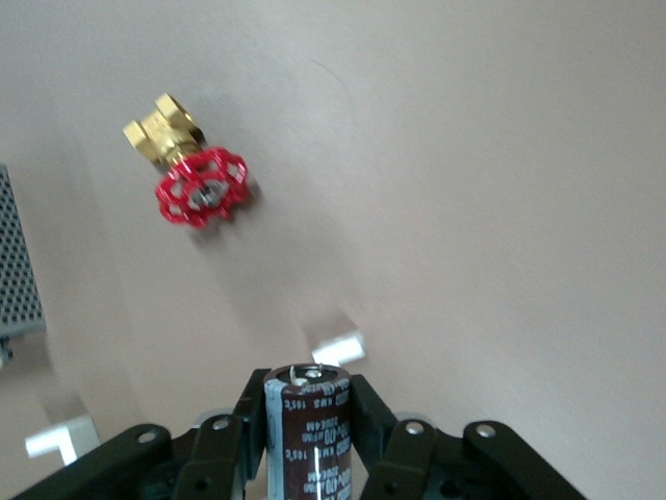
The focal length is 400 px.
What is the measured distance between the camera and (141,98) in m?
0.247

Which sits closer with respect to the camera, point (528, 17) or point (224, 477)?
point (224, 477)

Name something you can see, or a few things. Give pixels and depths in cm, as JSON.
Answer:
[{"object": "capacitor", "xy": [309, 429], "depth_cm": 12.4}]

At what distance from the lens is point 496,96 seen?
0.232m

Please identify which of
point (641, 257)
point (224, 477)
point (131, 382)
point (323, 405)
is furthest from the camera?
point (131, 382)

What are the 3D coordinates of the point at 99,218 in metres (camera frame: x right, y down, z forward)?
(-0.147, -0.022, 0.248)

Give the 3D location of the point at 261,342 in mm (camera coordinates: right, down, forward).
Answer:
(-44, 52, 240)

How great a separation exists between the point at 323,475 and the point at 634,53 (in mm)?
271

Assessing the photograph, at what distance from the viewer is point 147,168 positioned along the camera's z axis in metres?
0.247

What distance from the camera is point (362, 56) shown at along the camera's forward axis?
9.37 inches

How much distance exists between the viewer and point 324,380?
5.28 inches

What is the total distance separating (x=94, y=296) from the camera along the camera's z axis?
248 mm

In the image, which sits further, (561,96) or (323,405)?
(561,96)

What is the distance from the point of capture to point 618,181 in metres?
0.227

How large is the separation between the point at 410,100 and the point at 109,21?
19.3 centimetres

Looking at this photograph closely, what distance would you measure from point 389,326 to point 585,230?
124 mm

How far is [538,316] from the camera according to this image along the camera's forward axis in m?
0.229

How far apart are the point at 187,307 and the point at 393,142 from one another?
15.8 cm
